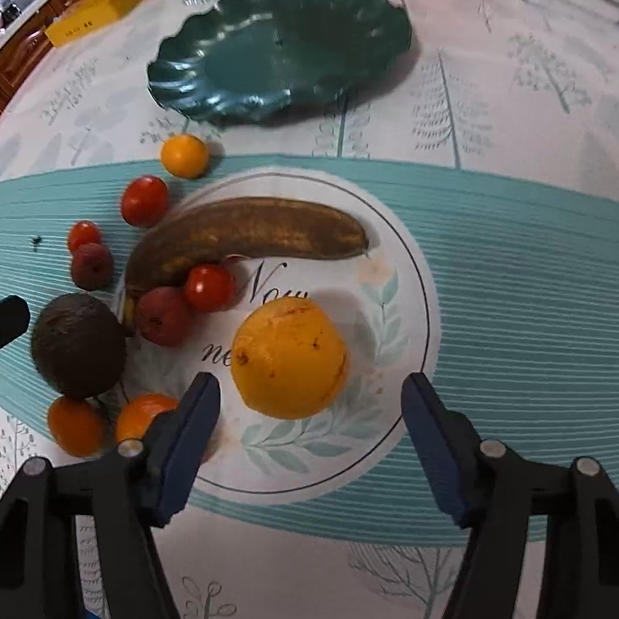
<question>Is the cherry tomato at pixel (209,287) narrower than 0.065 meters or not? Format: JSON</question>
<answer>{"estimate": true}</answer>
<question>The avocado at pixel (79,344) is fixed in place; which horizontal direction should the empty dark green plate at pixel (281,58) be shifted to reach it? Format: JSON</question>
<answer>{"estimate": "left"}</answer>
<question>To reach the brown banana at pixel (251,235), does the white plate at pixel (400,293) need to go left or right, judging by the image? Format: JSON</question>
<answer>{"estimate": "left"}</answer>
<question>Image question: is the empty dark green plate at pixel (281,58) up or down from the brown banana at pixel (251,235)? Format: JSON</question>
<answer>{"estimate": "up"}</answer>
<question>If the robot picked up the brown banana at pixel (251,235), which horizontal direction would it need to carry it to reach the lychee at pixel (92,265)? Format: JSON</question>
<answer>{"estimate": "left"}</answer>
<question>Direction check: does moving the cherry tomato at pixel (209,287) to the lychee at pixel (92,265) mean going left or right in the image? Format: JSON</question>
<answer>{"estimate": "left"}</answer>
<question>Down or up in the picture: which way must the white plate at pixel (400,293) go to end up at the empty dark green plate at pixel (281,58)? Format: JSON</question>
<answer>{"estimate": "up"}</answer>
